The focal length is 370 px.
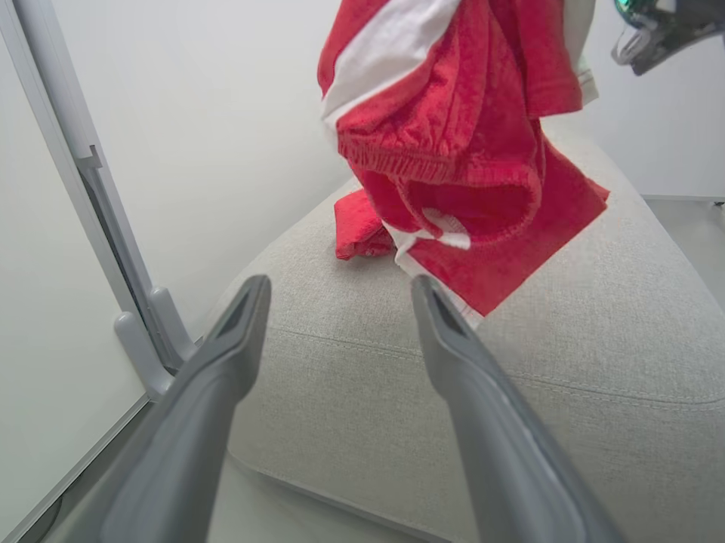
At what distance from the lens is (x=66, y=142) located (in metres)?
0.487

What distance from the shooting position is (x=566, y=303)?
336mm

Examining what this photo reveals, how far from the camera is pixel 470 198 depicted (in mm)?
220

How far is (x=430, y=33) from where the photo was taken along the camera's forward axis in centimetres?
16.8

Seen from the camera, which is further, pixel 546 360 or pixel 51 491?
pixel 51 491

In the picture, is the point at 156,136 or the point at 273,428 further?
the point at 156,136

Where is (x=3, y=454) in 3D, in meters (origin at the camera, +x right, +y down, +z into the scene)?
(-0.465, 0.239, 0.447)

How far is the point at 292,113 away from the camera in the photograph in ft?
3.360

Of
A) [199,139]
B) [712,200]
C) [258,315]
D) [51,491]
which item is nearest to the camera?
[258,315]

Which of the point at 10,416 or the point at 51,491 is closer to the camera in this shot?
the point at 10,416

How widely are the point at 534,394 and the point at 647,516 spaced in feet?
0.407

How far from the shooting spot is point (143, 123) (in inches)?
23.46

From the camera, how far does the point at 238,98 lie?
80.5cm

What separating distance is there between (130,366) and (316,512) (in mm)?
391

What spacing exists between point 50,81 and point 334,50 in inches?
20.48

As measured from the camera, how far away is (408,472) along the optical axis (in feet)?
1.173

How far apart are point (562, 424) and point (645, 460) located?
6.0cm

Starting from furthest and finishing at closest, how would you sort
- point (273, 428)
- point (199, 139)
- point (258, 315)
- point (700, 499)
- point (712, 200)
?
1. point (712, 200)
2. point (199, 139)
3. point (273, 428)
4. point (700, 499)
5. point (258, 315)

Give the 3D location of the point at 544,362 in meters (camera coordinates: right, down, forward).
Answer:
(0.147, 0.073, 0.303)

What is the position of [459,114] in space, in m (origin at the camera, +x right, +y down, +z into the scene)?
(0.048, -0.078, 0.180)

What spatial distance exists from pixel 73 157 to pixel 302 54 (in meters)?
0.748

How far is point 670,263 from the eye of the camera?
371 millimetres

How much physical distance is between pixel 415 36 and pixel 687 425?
32.1 cm
